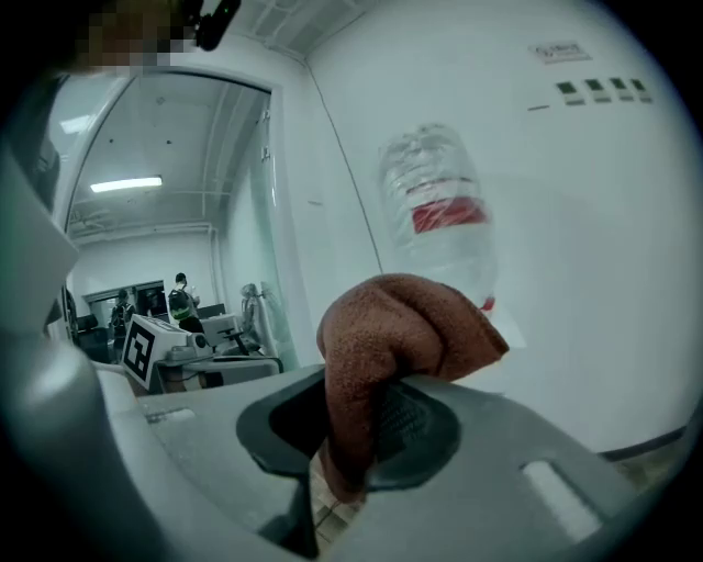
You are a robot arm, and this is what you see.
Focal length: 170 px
| point (223, 188) depth | 258.3 cm |
| depth of point (442, 257) | 29.4 cm |
| point (346, 280) observed depth | 81.7 cm |
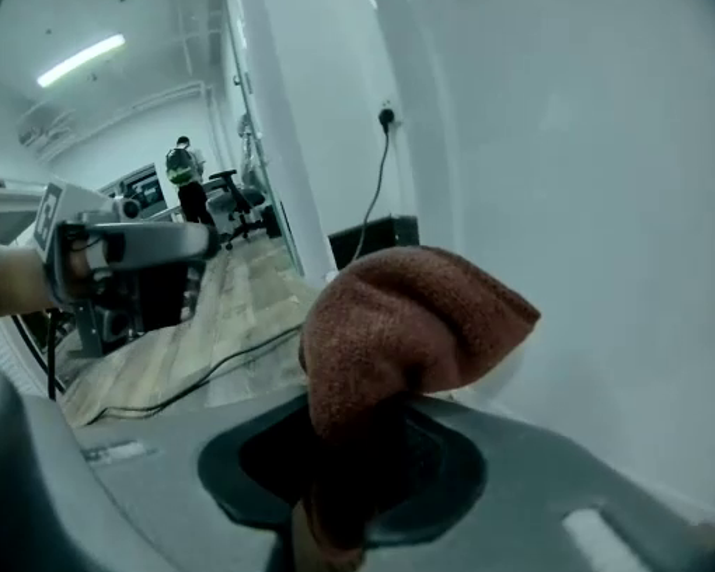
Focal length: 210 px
| point (239, 311) depth | 48.9 cm |
| depth of point (188, 362) | 32.9 cm |
| point (408, 239) observed depth | 61.0 cm |
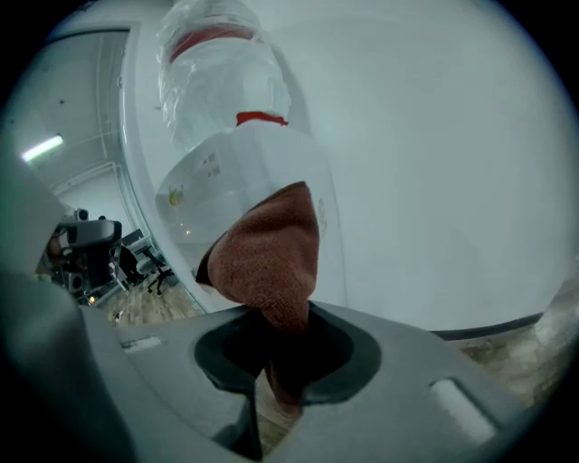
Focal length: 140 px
| point (415, 239) depth | 28.7 cm |
| depth of point (202, 163) | 10.0 cm |
| point (343, 188) observed depth | 32.7 cm |
